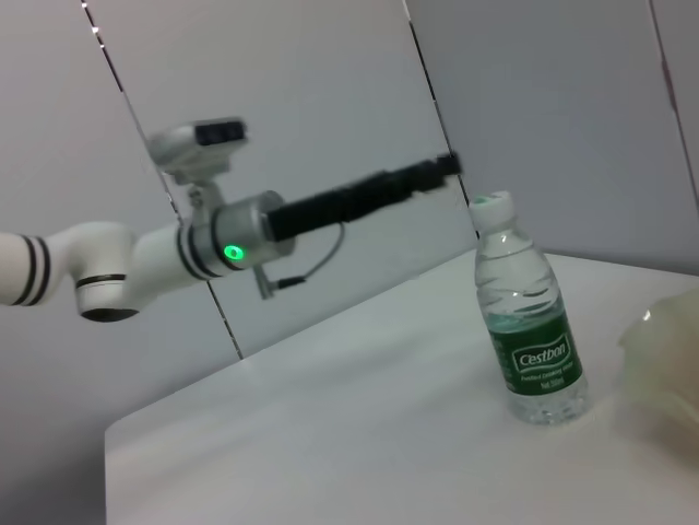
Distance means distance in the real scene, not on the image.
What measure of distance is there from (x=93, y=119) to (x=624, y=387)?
26.19 inches

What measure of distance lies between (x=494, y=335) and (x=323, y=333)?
1.418 ft

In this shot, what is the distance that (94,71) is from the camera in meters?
0.807

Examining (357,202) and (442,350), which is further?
(442,350)

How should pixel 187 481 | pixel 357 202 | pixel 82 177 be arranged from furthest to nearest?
1. pixel 82 177
2. pixel 187 481
3. pixel 357 202

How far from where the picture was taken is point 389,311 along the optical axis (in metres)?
0.893

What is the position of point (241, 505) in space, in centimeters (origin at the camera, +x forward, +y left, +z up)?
(55.6, 9.6, -20.2)

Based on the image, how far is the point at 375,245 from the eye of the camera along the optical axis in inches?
38.05

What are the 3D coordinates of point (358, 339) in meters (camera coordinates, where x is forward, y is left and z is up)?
(0.833, -0.002, -0.095)

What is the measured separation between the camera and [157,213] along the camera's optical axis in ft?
2.786

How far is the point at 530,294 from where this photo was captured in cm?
46.9

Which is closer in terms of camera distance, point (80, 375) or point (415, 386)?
point (415, 386)

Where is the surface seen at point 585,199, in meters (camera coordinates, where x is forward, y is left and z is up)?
(0.791, -0.272, 0.077)

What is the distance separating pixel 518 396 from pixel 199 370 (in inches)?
20.07

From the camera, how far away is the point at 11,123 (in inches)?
30.68

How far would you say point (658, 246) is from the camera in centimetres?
72.3

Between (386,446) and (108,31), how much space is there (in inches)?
23.51

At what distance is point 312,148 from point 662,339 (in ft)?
1.809

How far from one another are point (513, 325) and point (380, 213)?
509mm

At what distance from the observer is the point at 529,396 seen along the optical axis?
0.497m

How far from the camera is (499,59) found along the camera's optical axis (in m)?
0.819

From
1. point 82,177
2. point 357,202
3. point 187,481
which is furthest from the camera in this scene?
point 82,177

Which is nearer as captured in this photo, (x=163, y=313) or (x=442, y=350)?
(x=442, y=350)
